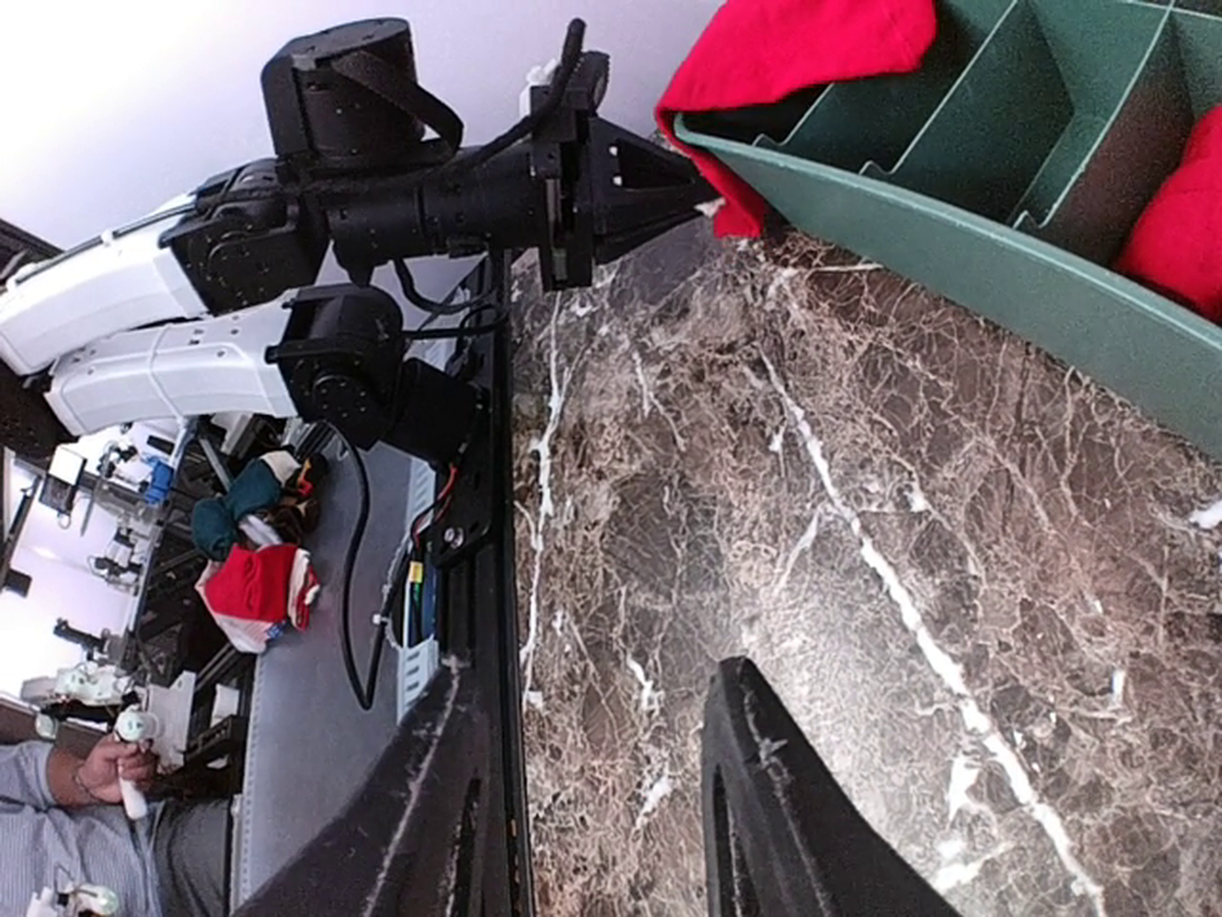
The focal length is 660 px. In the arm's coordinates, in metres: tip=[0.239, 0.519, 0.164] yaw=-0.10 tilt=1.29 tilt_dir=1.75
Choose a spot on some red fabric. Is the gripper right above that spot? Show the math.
Red fabric: at (766, 48)
Going straight down, the gripper lands at: (938, 746)
Error right in the image ≈ 0.037 m, after correcting for the viewing angle (in raw pixels, the point is left of the landing spot)
Error up in the image ≈ 0.262 m
Image right, in the arm's axes = (cos(yaw), sin(yaw)) = (cos(-0.10), sin(-0.10)) = (0.995, -0.100)
Image up, in the arm's axes = (-sin(yaw), cos(yaw)) = (0.100, 0.995)
Move = error right × image right + error up × image up = 0.037 × (0.995, -0.100) + 0.262 × (0.100, 0.995) = (0.063, 0.257) m
New position = tip + move = (0.239, 0.519) + (0.063, 0.257) = (0.302, 0.776) m
Length of the move = √(0.063² + 0.257²) = 0.265 m
Lined up (within 0.02 m)? 0.265 ≥ 0.02, so no
